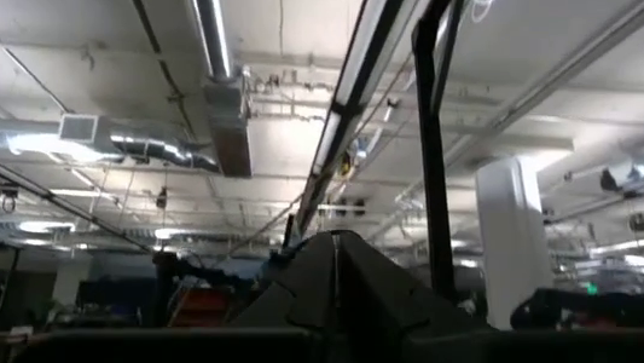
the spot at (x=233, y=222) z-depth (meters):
5.446
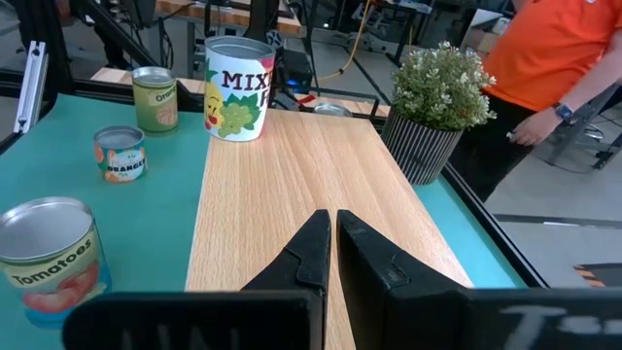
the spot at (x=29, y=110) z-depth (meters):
0.495
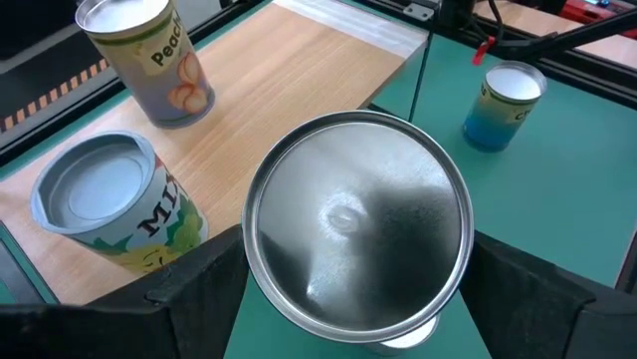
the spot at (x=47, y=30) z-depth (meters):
2.164
